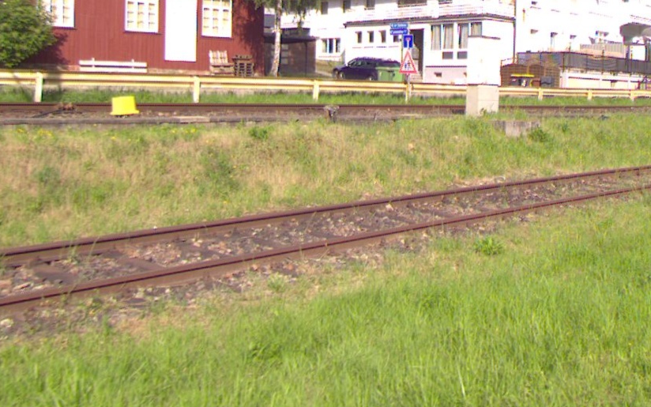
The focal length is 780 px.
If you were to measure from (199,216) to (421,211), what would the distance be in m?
2.78

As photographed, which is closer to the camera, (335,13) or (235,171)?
(235,171)

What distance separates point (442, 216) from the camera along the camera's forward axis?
8566 millimetres

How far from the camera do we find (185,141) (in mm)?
10692

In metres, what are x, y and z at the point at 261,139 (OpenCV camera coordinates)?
(-0.93, -0.90, 11.46)

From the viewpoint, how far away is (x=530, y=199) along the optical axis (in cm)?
1100

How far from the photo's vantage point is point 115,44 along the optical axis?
119 feet

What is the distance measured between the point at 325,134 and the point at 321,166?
3.29 ft

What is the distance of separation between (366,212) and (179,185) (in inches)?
90.2

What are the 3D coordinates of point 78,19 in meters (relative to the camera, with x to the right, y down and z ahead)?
(-11.09, -7.99, 35.35)

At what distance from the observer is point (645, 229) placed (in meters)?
8.37

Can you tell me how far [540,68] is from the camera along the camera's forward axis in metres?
42.3

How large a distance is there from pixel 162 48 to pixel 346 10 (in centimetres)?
1861

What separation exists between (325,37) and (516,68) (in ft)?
66.6

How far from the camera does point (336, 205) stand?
31.4ft

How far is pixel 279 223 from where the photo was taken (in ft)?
29.2

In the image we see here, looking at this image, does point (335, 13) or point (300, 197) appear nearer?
point (300, 197)

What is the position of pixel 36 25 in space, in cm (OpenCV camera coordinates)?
(-1202, -716, 3286)

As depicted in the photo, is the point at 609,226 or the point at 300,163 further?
the point at 300,163

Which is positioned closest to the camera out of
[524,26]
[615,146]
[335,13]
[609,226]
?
[609,226]

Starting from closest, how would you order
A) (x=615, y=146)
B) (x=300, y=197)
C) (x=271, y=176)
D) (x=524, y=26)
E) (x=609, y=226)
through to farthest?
(x=609, y=226) → (x=300, y=197) → (x=271, y=176) → (x=615, y=146) → (x=524, y=26)

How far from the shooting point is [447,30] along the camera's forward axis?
46669 mm

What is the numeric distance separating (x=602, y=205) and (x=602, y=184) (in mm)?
3156
